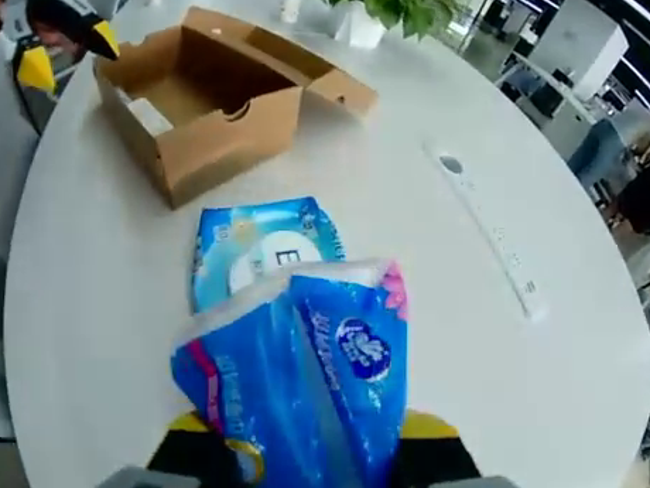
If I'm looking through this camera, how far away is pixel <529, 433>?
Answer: 22.1 cm
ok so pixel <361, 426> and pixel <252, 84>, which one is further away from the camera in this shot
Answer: pixel <252, 84>
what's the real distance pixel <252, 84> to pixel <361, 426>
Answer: 36.1 cm
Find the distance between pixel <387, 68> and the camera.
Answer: 57.8 cm
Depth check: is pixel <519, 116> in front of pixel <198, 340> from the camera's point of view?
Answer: no
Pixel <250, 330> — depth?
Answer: 8.4 cm
